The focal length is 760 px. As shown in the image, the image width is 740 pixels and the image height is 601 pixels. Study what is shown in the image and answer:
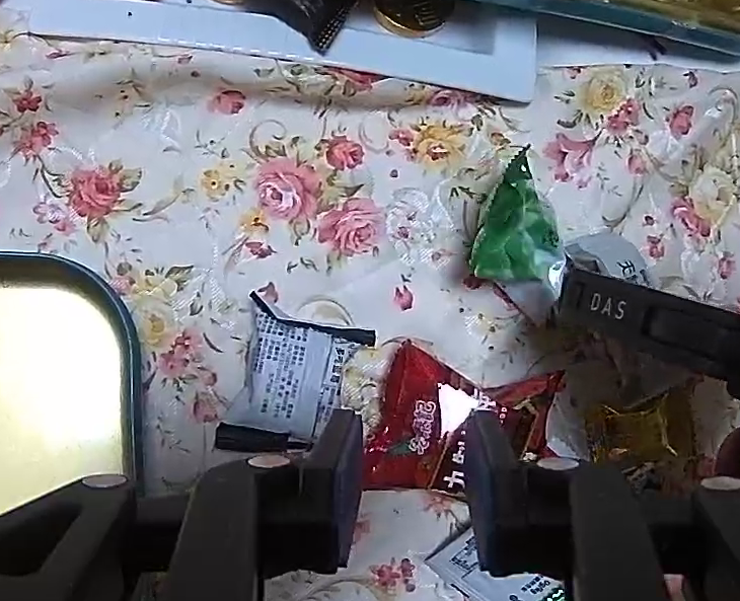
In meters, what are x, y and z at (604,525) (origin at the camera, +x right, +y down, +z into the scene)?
(0.028, 0.027, 0.085)

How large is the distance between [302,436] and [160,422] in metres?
0.06

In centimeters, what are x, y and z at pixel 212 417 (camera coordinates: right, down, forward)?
(-6.4, 4.8, 30.1)

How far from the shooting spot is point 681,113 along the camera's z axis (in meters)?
0.35

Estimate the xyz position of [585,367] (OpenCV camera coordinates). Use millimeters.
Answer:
(99, 31, 337)

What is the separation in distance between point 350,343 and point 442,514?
8.5 cm

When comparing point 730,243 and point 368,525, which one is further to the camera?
point 730,243

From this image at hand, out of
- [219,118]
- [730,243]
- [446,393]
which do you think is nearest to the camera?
[446,393]

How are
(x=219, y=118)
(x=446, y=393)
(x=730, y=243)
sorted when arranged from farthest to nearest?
(x=730, y=243) → (x=219, y=118) → (x=446, y=393)

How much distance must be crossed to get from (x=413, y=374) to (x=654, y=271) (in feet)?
0.46

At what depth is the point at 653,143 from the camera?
13.87 inches

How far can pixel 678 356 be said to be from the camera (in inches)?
8.66

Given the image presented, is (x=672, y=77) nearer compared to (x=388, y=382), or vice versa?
(x=388, y=382)

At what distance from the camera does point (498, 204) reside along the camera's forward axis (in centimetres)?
31.1

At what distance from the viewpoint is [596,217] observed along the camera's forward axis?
35.0 cm

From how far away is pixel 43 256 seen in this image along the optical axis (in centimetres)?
26.3

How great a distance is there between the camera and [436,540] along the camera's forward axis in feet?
1.02

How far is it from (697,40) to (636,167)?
0.282ft

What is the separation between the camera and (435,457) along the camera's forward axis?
0.29 metres

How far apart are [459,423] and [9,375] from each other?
0.598 feet

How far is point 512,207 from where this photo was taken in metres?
0.31

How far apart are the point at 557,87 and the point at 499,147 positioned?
0.134 ft

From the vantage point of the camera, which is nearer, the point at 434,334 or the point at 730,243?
the point at 434,334
